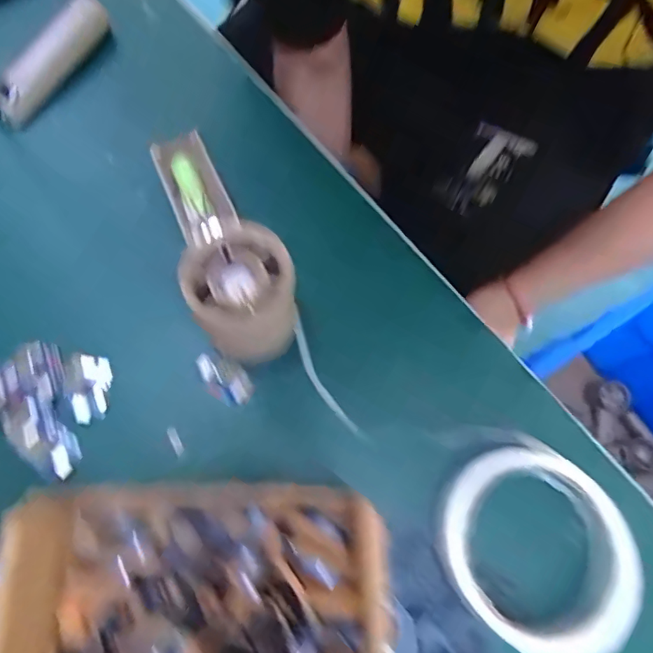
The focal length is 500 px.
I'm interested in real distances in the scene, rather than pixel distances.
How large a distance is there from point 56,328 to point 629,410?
0.987 meters

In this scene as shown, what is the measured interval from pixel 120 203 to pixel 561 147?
39.5 centimetres

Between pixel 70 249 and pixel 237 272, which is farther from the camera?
pixel 70 249

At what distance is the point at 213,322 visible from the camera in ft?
0.856

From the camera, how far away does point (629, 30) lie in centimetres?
28.5

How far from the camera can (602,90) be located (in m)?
0.452

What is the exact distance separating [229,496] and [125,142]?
10.89 inches

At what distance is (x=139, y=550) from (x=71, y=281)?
226 mm

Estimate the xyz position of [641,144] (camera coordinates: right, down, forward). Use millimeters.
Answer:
(257, -151, 442)

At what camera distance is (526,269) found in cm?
43.2

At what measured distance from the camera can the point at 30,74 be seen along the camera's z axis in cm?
33.1

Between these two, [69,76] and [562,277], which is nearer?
[69,76]

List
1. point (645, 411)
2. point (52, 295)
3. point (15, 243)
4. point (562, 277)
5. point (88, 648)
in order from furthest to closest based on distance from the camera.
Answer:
point (645, 411) > point (562, 277) > point (52, 295) > point (15, 243) > point (88, 648)

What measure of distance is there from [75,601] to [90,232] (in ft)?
0.858

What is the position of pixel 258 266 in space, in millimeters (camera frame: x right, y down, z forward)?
(-37, -32, 262)

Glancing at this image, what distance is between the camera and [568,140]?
1.548 ft

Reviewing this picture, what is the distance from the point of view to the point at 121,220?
398 millimetres

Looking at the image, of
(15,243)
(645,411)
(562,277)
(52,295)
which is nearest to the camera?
(15,243)

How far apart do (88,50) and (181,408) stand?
1.024ft

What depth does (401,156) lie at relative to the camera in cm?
51.9

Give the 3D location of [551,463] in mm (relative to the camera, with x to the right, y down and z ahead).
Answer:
(118, 72, 282)

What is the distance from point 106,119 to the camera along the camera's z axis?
353mm

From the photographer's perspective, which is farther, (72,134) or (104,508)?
(72,134)
